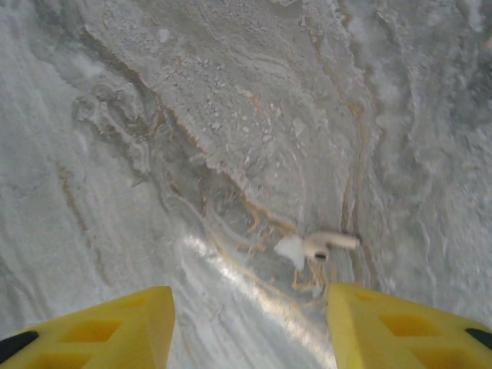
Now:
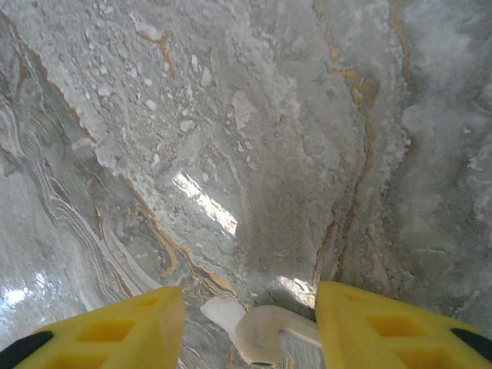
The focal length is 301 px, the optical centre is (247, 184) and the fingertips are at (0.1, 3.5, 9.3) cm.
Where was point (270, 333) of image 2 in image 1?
[321, 244]
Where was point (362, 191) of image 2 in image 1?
[362, 157]
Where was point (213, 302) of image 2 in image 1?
[282, 242]
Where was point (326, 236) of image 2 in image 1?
[347, 185]
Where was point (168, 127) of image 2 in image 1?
[256, 140]
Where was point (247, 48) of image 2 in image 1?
[300, 98]
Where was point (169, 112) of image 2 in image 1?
[256, 132]
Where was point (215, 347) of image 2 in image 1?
[284, 273]
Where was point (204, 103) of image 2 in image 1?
[277, 125]
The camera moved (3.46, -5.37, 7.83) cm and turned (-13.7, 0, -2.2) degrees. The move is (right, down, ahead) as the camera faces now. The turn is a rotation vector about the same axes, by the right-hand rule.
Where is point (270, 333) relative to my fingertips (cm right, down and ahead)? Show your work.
Same point in image 1: (321, 244)
Lens distortion: small
With the camera's turn undone = (321, 244) rotated by (13.7, 0, 2.2) degrees = (319, 174)
Shift in y = 174 - 333 = -159 px
Pixels from centre = 174 - 184 = -10 px
Depth = (focal length × move down - pixels from centre × move ahead) / shift = (301 × (-5.37) - (-10) × 7.83) / (-159) = (-1616.37 - (-78.3)) / (-159) = -1538.07 / (-159) = 9.7 cm
Right of the camera = (x - centre x) × depth / focal length = (270 - 247) × 9.7 / 301 = 0.7 cm
Down from the camera = (y - centre y) × depth / focal length = (333 - 184) × 9.7 / 301 = 4.8 cm
Offset = (right, down, depth) - fingertips = (0.7, 4.8, 9.7) - (0.1, 3.5, 9.3) = (0.6, 1.3, 0.4) cm
Between the fingers? maybe
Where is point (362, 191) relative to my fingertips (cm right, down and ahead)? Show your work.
Same point in image 1: (362, 157)
Lens distortion: small
With the camera's turn undone = (362, 157) rotated by (13.7, 0, 2.2) degrees = (370, 86)
Shift in y = 86 - 191 = -105 px
Pixels from centre = 86 - 184 = -98 px
Depth = (focal length × move down - pixels from centre × move ahead) / shift = (301 × (-5.37) - (-98) × 7.83) / (-105) = (-1616.37 - (-767.34)) / (-105) = -849.03 / (-105) = 8.1 cm
Right of the camera = (x - centre x) × depth / focal length = (362 - 247) × 8.1 / 301 = 3.1 cm
Down from the camera = (y - centre y) × depth / focal length = (191 - 184) × 8.1 / 301 = 0.2 cm
Offset = (right, down, depth) - fingertips = (3.1, 0.2, 8.1) - (0.1, 3.5, 9.3) = (3.0, -3.3, -1.2) cm
Between the fingers? no
